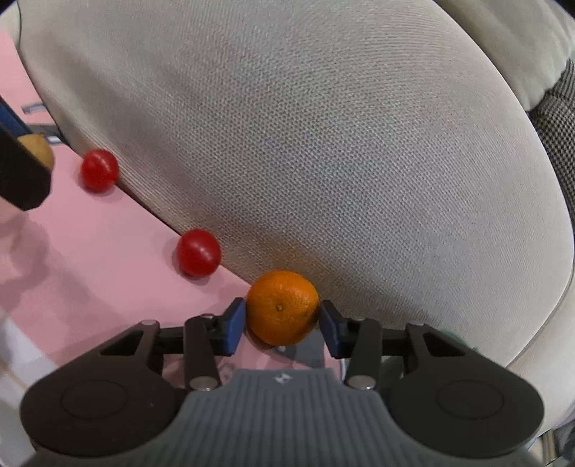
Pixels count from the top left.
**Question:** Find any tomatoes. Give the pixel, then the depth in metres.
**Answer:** (99, 170), 0.127m

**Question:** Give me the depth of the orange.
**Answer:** 0.130m

